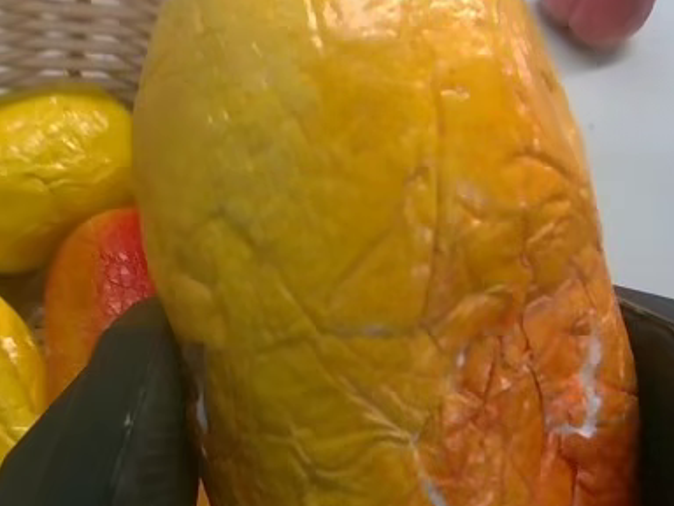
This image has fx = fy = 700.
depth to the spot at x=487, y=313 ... 2.7 inches.
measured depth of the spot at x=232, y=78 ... 2.8 inches.
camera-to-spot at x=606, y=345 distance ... 2.9 inches.
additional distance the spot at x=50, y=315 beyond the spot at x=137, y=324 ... 4.5 inches.
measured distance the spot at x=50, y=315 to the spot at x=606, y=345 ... 6.3 inches.
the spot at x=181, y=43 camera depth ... 3.0 inches.
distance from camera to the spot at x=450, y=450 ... 2.6 inches.
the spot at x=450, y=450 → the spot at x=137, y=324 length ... 1.5 inches.
